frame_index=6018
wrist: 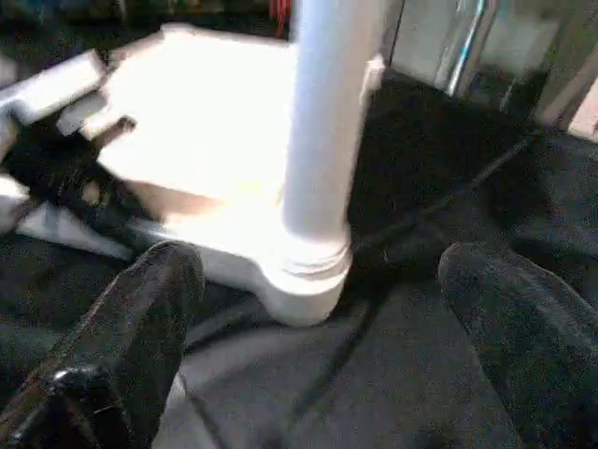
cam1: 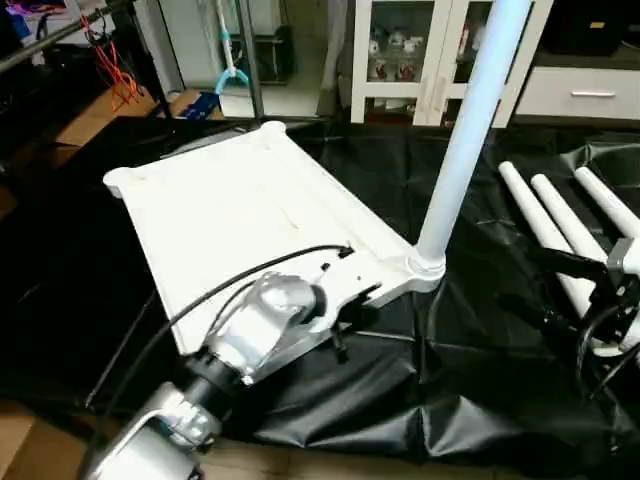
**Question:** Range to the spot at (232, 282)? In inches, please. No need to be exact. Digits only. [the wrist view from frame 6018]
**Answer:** 10

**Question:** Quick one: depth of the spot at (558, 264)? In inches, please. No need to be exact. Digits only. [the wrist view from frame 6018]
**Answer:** 12

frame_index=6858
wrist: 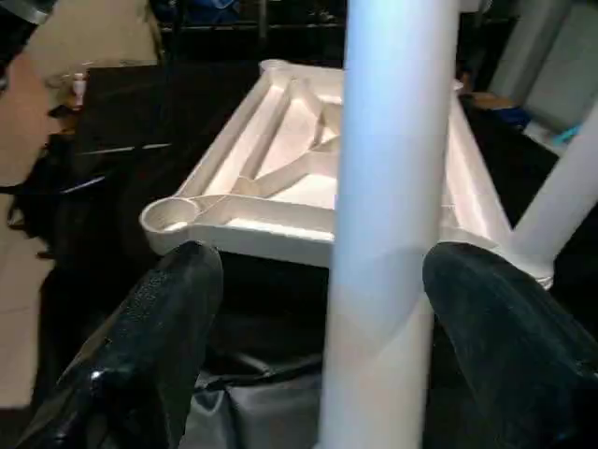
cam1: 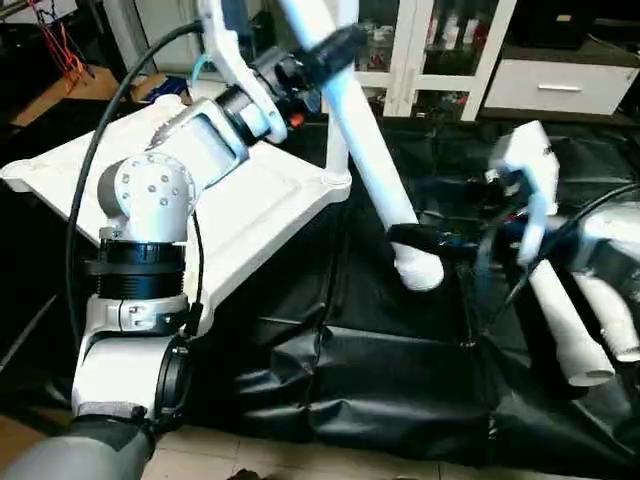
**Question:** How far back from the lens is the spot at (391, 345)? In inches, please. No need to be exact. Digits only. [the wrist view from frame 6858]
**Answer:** 5

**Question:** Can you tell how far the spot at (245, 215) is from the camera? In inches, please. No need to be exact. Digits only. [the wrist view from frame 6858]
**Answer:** 15

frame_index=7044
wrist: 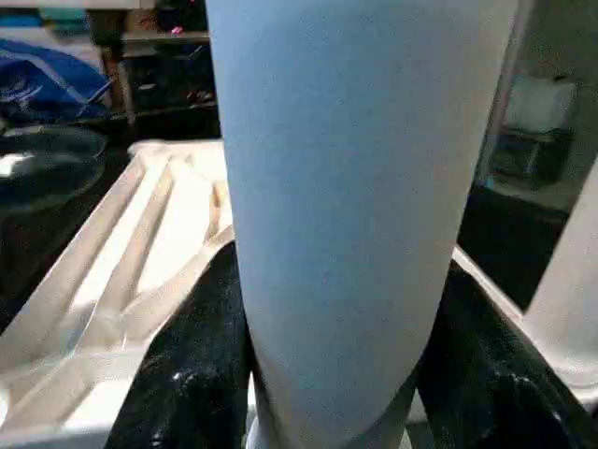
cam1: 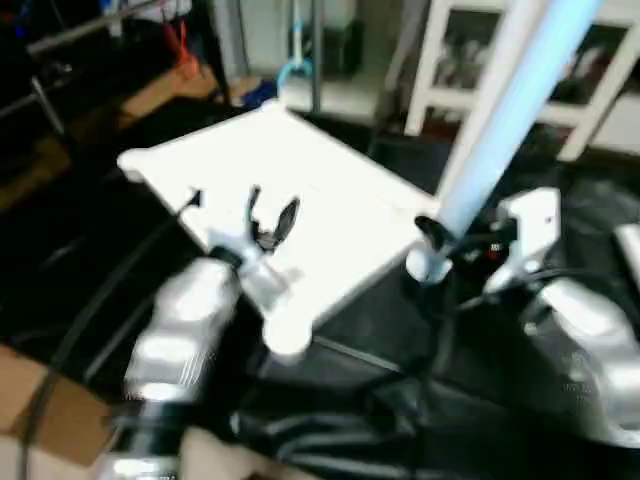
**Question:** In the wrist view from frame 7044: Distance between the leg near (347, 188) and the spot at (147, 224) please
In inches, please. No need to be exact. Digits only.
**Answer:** 16

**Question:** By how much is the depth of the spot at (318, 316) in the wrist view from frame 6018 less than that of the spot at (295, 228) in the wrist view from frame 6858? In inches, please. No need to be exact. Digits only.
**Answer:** 5

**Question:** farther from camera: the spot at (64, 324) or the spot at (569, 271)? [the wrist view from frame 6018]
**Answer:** spot at (569, 271)

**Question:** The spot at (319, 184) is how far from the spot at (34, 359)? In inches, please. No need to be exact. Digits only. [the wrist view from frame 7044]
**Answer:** 11

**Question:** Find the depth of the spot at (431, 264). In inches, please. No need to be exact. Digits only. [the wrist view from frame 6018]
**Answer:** 12

